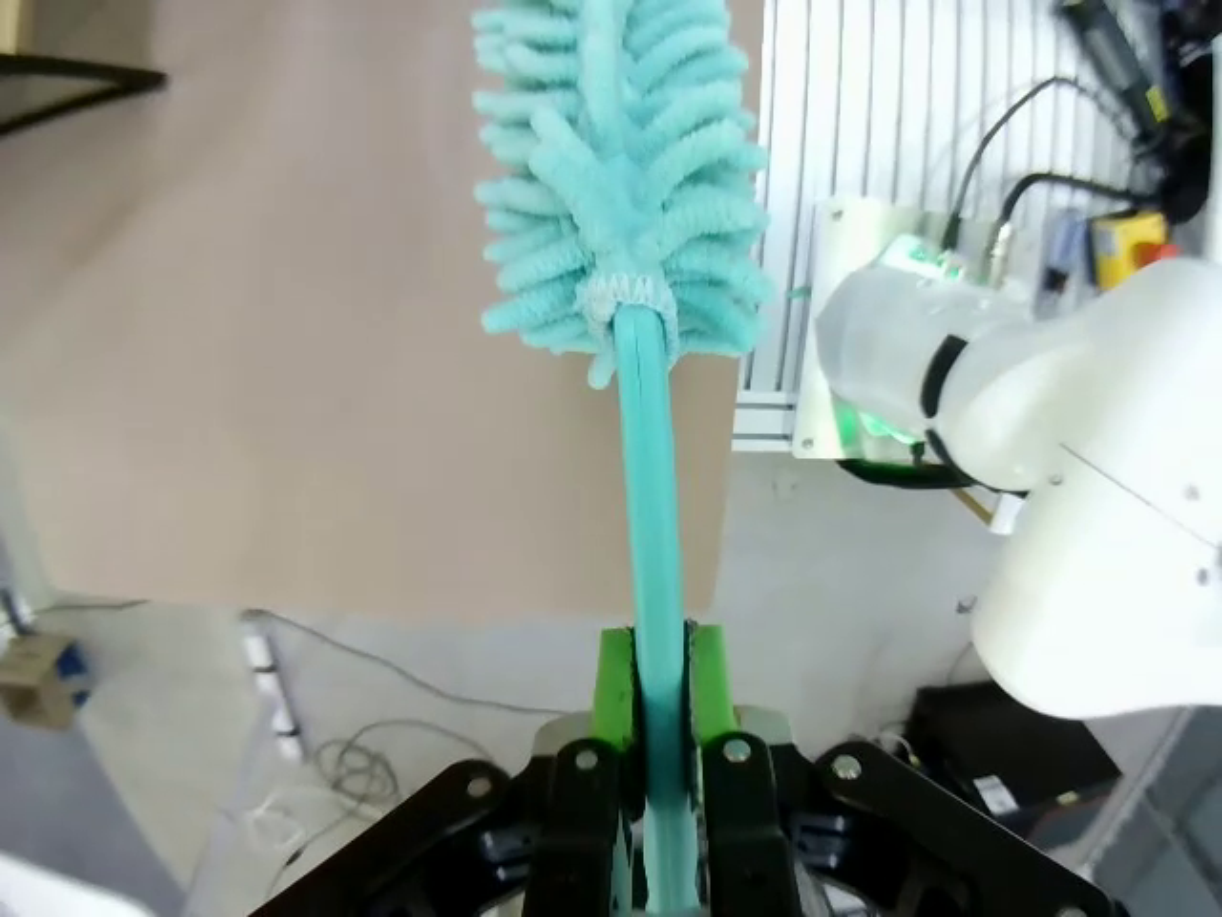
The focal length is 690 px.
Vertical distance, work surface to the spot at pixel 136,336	0 centimetres.
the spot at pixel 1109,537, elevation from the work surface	23 centimetres.
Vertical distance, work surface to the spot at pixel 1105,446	21 centimetres.
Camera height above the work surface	44 centimetres.
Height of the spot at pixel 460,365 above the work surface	0 centimetres.
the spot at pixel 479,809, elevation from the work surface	37 centimetres.
